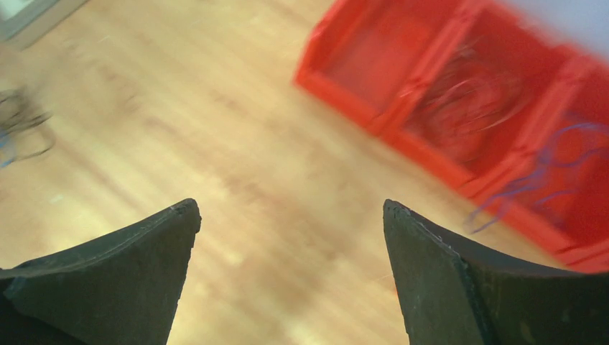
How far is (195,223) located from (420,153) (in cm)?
26.8

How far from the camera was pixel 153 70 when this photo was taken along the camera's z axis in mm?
405

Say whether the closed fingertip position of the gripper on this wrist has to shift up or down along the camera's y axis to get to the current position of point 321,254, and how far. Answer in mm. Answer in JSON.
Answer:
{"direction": "down", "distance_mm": 82}

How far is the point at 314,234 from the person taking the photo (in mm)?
371

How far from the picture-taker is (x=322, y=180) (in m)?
0.379

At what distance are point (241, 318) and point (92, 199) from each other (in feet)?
0.783

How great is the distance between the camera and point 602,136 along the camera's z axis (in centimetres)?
36.7

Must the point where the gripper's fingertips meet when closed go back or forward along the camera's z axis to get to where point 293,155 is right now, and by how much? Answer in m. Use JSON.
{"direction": "forward", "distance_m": 0.235}

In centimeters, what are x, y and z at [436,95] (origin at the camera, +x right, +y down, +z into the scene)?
(16.7, -9.4, 38.1)

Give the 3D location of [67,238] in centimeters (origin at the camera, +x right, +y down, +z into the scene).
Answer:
(-29.1, 8.5, 38.1)

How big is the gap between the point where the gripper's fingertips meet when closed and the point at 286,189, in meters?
0.231

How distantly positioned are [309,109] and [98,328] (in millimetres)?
341

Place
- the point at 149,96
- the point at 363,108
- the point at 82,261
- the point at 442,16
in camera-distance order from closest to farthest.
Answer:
the point at 82,261 → the point at 363,108 → the point at 442,16 → the point at 149,96

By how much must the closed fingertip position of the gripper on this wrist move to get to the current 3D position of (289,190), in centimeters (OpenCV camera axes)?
(-0.8, 0.7, 23.0)

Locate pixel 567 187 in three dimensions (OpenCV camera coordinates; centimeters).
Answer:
(31.8, 2.0, 36.4)

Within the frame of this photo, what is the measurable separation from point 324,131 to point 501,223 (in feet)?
0.785

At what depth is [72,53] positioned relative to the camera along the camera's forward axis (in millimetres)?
412

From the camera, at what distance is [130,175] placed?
0.388m

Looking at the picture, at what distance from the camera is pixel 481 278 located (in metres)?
0.066

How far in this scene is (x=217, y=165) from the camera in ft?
1.267

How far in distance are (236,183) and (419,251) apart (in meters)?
0.306

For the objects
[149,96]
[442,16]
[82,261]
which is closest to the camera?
[82,261]

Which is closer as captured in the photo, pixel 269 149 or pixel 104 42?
pixel 269 149

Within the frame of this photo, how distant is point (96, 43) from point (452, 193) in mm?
503

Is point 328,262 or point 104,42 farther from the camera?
point 104,42

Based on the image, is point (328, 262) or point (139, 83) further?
point (139, 83)

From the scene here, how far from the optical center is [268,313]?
0.362 metres
